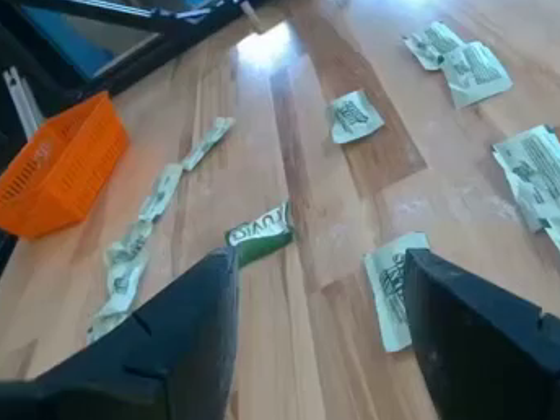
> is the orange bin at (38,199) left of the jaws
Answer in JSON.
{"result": true}
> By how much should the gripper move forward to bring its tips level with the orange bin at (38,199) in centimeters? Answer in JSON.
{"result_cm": 34.2}
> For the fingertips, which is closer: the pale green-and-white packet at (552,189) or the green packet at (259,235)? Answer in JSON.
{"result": "pale green-and-white packet"}
